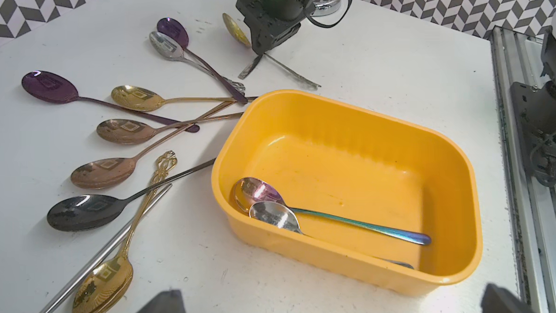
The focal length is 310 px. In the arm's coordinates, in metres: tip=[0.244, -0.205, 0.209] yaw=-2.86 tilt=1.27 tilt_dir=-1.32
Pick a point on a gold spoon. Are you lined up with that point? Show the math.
Gold spoon: pixel (103, 287)
Where the gripper would land, going straight down: below the image
Error right in the image ≈ -0.147 m
Error up in the image ≈ 0.055 m
Image right, in the arm's axes = (cos(yaw), sin(yaw)) = (cos(-2.86), sin(-2.86)) = (-0.961, -0.278)
Image up, in the arm's axes = (-sin(yaw), cos(yaw)) = (0.278, -0.961)
Move = error right × image right + error up × image up = -0.147 × (-0.961, -0.278) + 0.055 × (0.278, -0.961) = (0.157, -0.012) m
New position = tip + move = (0.244, -0.205) + (0.157, -0.012) = (0.401, -0.217) m
Distance to move = √(0.157² + (-0.012)²) = 0.157 m
Lined up (within 0.02 m)? 0.157 ≥ 0.02, so no
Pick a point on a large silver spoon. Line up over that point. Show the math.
Large silver spoon: pixel (166, 45)
Where the gripper would land, going straight down: below the image
Error right in the image ≈ -0.199 m
Error up in the image ≈ 0.364 m
Image right, in the arm's axes = (cos(yaw), sin(yaw)) = (cos(-2.86), sin(-2.86)) = (-0.961, -0.278)
Image up, in the arm's axes = (-sin(yaw), cos(yaw)) = (0.278, -0.961)
Move = error right × image right + error up × image up = -0.199 × (-0.961, -0.278) + 0.364 × (0.278, -0.961) = (0.292, -0.294) m
New position = tip + move = (0.244, -0.205) + (0.292, -0.294) = (0.536, -0.499) m
Distance to move = √(0.292² + (-0.294)²) = 0.414 m
Lined up before the move (within 0.02 m)? 0.414 ≥ 0.02, so no
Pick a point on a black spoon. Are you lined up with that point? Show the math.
Black spoon: pixel (85, 211)
Where the gripper would land, going straight down: below the image
Error right in the image ≈ -0.189 m
Error up in the image ≈ 0.113 m
Image right, in the arm's axes = (cos(yaw), sin(yaw)) = (cos(-2.86), sin(-2.86)) = (-0.961, -0.278)
Image up, in the arm's axes = (-sin(yaw), cos(yaw)) = (0.278, -0.961)
Move = error right × image right + error up × image up = -0.189 × (-0.961, -0.278) + 0.113 × (0.278, -0.961) = (0.213, -0.056) m
New position = tip + move = (0.244, -0.205) + (0.213, -0.056) = (0.457, -0.261) m
Distance to move = √(0.213² + (-0.056)²) = 0.220 m
Lined up (within 0.02 m)? 0.220 ≥ 0.02, so no
